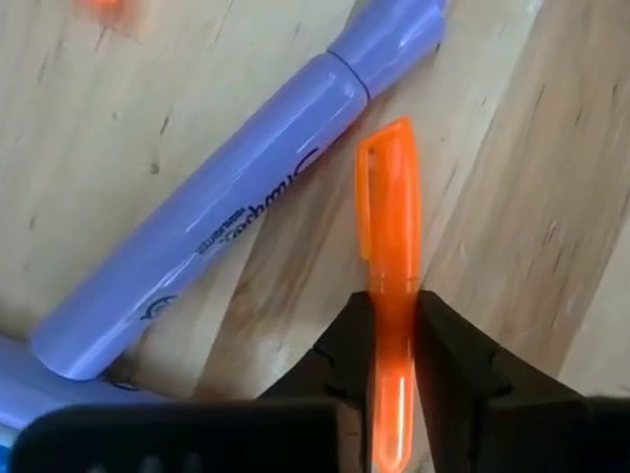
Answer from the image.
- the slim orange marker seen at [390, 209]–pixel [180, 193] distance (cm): 4.2
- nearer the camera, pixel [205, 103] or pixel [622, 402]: pixel [622, 402]
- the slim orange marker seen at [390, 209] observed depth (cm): 9.1
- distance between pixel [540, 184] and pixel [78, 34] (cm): 10.9
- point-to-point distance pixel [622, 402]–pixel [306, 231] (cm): 7.1
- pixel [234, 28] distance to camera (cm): 9.5
